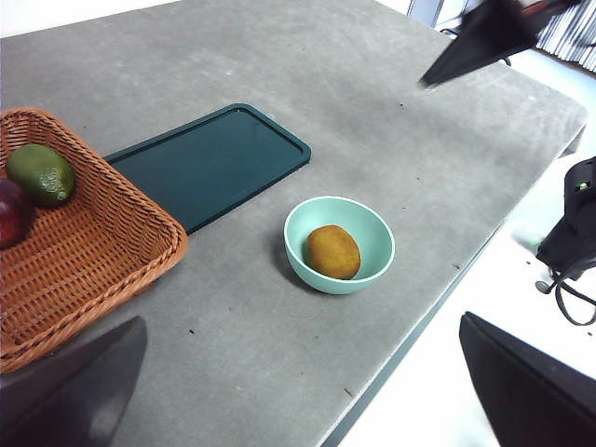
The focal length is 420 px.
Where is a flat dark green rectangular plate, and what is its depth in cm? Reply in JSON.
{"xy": [209, 164], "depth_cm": 57.2}
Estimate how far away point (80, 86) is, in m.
0.65
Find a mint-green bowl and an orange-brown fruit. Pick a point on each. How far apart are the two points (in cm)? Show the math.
Mint-green bowl: pixel (365, 222), depth ≈ 49.1 cm
Orange-brown fruit: pixel (333, 252), depth ≈ 44.7 cm
Difference in the image plane ≈ 5.2 cm
Depth difference = 49.1 - 44.7 = 4.4 cm
Straight-line distance = √(difference in the image plane² + depth difference²) = √(5.2² + 4.4²) = 6.8 cm
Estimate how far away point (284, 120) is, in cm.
67.5
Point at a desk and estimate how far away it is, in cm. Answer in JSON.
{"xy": [372, 101], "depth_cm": 75.7}
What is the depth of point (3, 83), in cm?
62.3
